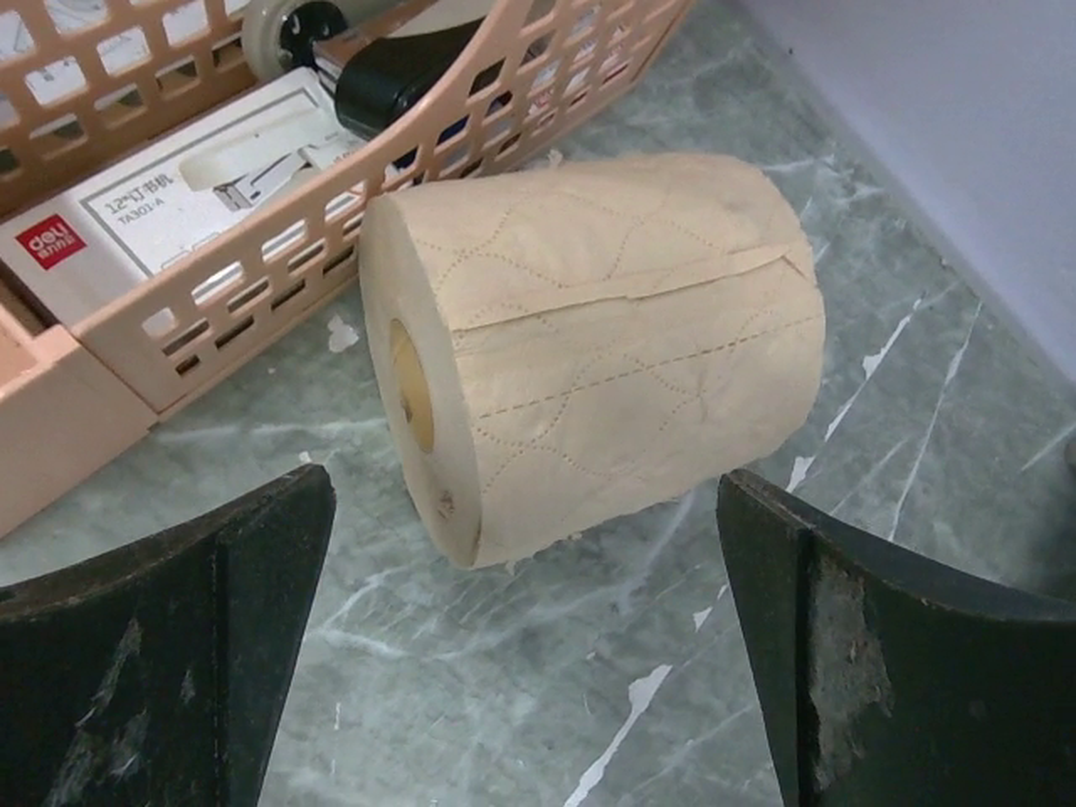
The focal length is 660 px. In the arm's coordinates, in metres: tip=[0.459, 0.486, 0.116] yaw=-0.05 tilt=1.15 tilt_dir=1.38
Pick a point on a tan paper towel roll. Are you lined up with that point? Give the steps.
Tan paper towel roll: pixel (589, 345)
Going straight down, the gripper lands at: (530, 476)
Gap right in the image ≈ 0.011 m
Gap up in the image ≈ 0.030 m
Image right, in the arm's axes = (cos(yaw), sin(yaw)) = (cos(-0.05), sin(-0.05)) = (0.999, -0.050)
Image up, in the arm's axes = (-sin(yaw), cos(yaw)) = (0.050, 0.999)
Move = gap right × image right + gap up × image up = 0.011 × (0.999, -0.050) + 0.030 × (0.050, 0.999) = (0.012, 0.029) m
New position = tip + move = (0.459, 0.486) + (0.012, 0.029) = (0.471, 0.515) m
Distance to move = √(0.012² + 0.029²) = 0.031 m
Lined up (within 0.02 m)? 0.031 ≥ 0.02, so no
